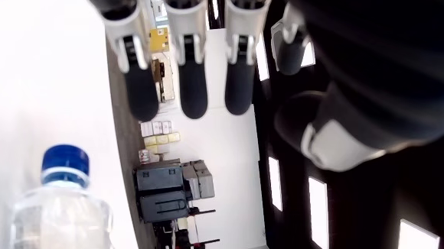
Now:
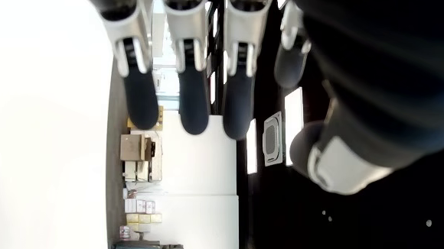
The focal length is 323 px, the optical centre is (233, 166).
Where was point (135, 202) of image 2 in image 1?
[151, 124]
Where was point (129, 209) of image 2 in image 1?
[146, 133]
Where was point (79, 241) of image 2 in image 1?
[80, 100]
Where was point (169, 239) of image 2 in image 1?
[189, 156]
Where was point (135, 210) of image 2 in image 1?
[152, 132]
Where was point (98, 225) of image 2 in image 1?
[103, 99]
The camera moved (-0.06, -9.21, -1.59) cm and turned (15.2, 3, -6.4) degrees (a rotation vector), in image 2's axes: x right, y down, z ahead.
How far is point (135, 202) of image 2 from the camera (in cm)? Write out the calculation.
Match in image 1: (151, 124)
Lens distortion: small
With the camera's turn undone = (151, 124) rotated by (-15.2, -3, 6.4) degrees = (133, 200)
Parallax in x = 133 - 135 = -2 px, too small to triangulate
Depth: about 529.6 cm
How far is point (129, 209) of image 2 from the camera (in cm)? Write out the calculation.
Match in image 1: (146, 133)
Lens distortion: too large to triangulate
Depth: about 528.5 cm
